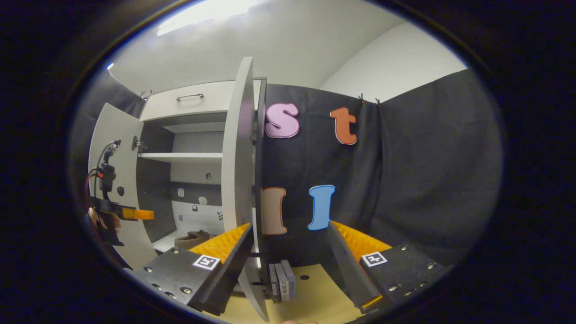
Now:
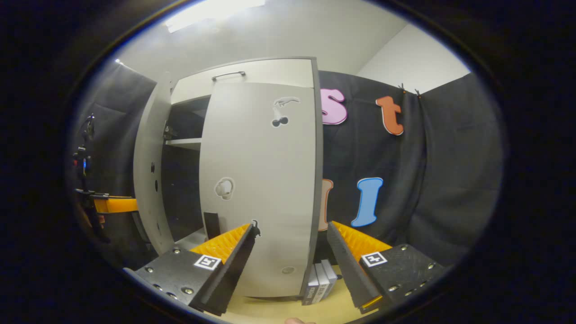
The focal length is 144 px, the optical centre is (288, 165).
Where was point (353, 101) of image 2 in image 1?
[307, 115]
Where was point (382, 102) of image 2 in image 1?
[336, 114]
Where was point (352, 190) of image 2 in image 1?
[304, 197]
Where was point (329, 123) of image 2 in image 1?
[282, 137]
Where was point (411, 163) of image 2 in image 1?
[365, 170]
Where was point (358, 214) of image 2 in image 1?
[313, 219]
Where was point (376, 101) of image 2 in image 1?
[330, 113]
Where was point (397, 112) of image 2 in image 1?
[351, 123]
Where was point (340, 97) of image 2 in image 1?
[294, 111]
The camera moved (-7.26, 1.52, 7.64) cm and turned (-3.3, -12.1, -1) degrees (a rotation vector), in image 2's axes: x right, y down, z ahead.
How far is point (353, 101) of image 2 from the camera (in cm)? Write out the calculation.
In image 1: (307, 115)
Lens distortion: too large to triangulate
Depth ≈ 63.7 cm
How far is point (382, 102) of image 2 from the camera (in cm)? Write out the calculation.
In image 1: (336, 114)
Lens distortion: too large to triangulate
Depth ≈ 62.1 cm
